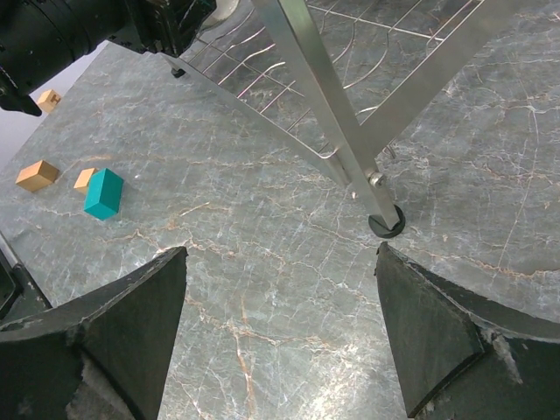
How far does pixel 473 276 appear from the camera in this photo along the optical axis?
21.3 cm

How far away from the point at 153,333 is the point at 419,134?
0.776 feet

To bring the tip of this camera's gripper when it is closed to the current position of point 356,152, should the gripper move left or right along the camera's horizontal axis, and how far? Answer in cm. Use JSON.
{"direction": "right", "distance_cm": 3.7}

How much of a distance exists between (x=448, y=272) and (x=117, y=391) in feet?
0.628

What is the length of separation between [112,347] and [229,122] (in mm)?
337

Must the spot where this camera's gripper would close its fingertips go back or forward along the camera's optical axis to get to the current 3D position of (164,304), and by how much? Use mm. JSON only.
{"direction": "back", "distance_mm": 31}

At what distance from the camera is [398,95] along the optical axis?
20.4 centimetres

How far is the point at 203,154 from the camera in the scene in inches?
15.47

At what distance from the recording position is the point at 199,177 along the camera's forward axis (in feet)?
1.236

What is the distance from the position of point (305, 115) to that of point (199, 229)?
0.462ft

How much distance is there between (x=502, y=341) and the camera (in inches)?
2.44

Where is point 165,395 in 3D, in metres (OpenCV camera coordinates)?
(-0.082, 0.134, 0.272)

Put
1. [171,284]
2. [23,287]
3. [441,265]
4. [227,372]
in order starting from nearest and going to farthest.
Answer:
[171,284] < [441,265] < [227,372] < [23,287]

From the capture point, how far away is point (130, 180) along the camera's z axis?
434 mm

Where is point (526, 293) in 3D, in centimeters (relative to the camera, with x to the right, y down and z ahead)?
(13.0, 4.4, 19.6)

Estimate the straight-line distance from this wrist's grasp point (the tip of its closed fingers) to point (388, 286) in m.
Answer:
0.043

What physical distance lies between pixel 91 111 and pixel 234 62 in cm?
27.2

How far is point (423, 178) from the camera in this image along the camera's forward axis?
0.846ft

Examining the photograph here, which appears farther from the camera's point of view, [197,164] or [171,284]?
[197,164]

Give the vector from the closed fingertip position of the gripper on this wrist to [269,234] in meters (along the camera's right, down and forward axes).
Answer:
(-0.008, 0.002, 0.150)

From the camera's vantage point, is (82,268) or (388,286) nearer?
(388,286)

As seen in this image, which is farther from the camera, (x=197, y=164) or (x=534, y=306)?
(x=197, y=164)

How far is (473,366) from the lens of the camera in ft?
0.235

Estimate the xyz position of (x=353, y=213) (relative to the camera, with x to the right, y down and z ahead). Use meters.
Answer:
(0.053, 0.003, 0.271)

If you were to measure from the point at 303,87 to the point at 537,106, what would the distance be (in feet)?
0.589

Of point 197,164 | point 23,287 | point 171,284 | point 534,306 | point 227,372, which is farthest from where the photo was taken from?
point 23,287

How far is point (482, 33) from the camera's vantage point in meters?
0.209
